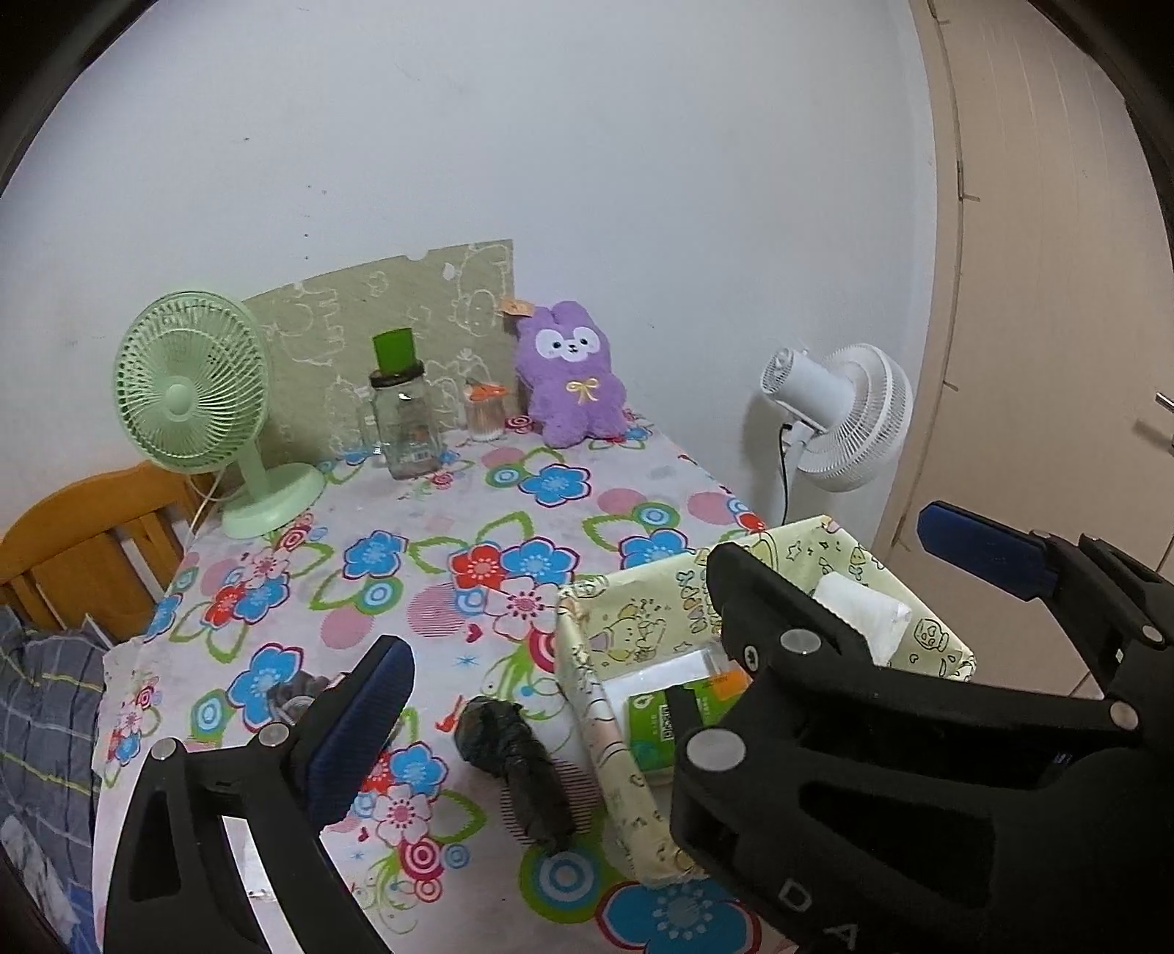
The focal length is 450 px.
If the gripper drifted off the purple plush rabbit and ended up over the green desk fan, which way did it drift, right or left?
left

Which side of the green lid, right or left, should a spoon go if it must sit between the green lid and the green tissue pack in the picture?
right

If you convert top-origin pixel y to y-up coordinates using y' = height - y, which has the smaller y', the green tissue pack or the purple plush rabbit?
the green tissue pack

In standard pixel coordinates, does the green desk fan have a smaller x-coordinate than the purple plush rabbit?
yes

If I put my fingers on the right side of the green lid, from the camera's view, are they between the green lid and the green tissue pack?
yes

